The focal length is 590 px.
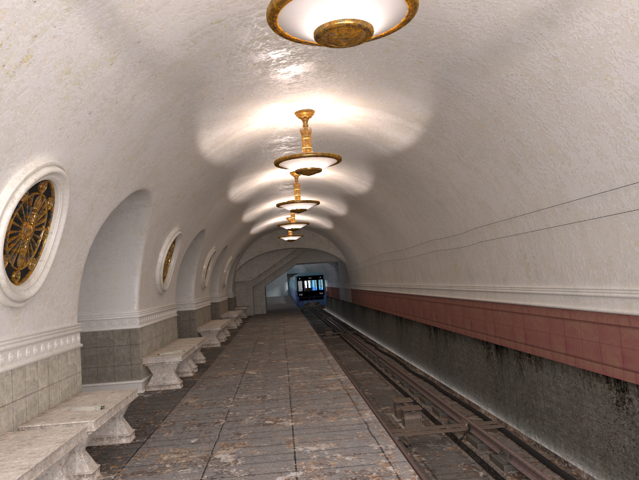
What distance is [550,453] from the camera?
794 cm

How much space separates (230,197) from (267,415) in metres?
7.39

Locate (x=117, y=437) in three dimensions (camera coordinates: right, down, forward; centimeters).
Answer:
(-206, 200, 605)

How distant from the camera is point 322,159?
27.8 ft

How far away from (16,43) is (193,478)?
3431 mm

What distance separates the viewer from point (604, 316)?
6309 millimetres

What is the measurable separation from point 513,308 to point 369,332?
624 inches

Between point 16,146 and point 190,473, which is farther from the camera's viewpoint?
point 190,473

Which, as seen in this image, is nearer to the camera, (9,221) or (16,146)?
(16,146)

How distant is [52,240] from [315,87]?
12.9ft

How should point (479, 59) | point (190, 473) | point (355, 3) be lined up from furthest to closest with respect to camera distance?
point (479, 59)
point (190, 473)
point (355, 3)

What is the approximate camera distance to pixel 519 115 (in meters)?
6.32

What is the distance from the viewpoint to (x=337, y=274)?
34.6 meters

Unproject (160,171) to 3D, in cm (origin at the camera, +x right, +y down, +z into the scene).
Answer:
(-210, -90, 783)

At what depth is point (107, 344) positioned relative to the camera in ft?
29.6

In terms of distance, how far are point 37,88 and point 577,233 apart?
5505 millimetres

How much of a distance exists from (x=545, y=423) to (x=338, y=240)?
690 inches

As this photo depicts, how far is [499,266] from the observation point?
9.10m

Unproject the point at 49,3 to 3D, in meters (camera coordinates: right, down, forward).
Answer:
(-1.63, -1.42, 3.57)

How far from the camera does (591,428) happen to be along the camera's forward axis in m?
6.94

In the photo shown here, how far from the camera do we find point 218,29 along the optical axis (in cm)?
533

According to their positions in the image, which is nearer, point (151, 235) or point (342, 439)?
point (342, 439)

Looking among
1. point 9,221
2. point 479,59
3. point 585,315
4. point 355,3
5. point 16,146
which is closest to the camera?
point 355,3
